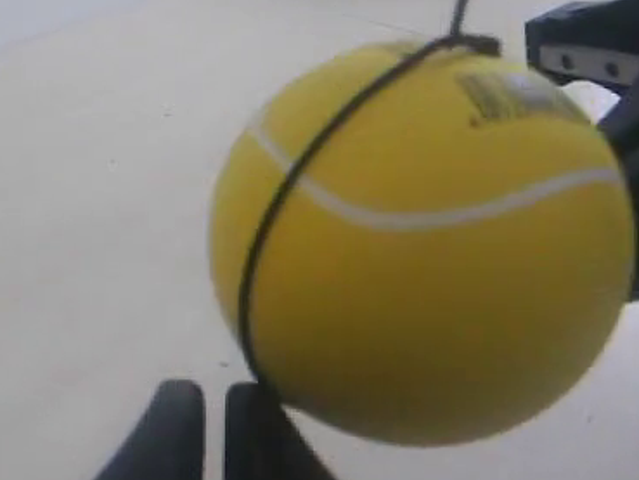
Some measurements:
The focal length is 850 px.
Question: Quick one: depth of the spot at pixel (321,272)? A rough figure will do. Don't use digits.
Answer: eleven centimetres

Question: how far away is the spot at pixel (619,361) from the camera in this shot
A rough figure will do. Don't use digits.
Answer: forty-two centimetres

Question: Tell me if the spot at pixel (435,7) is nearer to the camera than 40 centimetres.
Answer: no

